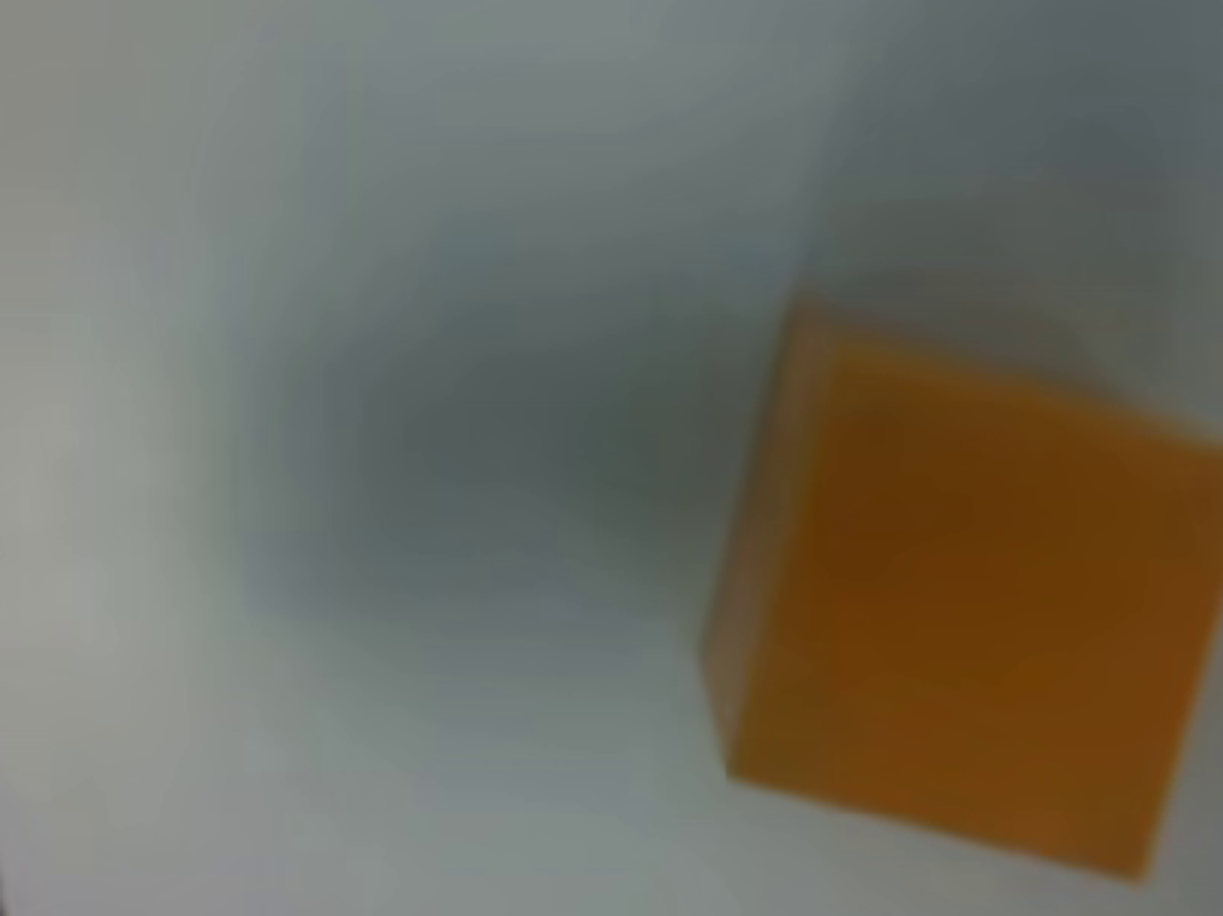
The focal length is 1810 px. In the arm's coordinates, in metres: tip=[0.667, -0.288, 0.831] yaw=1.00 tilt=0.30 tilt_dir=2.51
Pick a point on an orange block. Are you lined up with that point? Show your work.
Orange block: at (980, 561)
Spot straight below the gripper: (654, 620)
Offset right in the picture ≈ 0.026 m
Offset up in the picture ≈ 0.013 m
Picture right, in the arm's axes = (cos(yaw), sin(yaw)) = (cos(1.00), sin(1.00)) = (0.540, 0.841)
Picture up, in the arm's axes = (-sin(yaw), cos(yaw)) = (-0.841, 0.540)
Move = offset right · picture right + offset up · picture up = 0.026 · (0.540, 0.841) + 0.013 · (-0.841, 0.540) = (0.003, 0.029) m
Target = tip + move = (0.667, -0.288) + (0.003, 0.029) = (0.670, -0.259) m
Distance to move = √(0.003² + 0.029²) = 0.029 m
Lined up (within 0.02 m)? 0.029 ≥ 0.02, so no
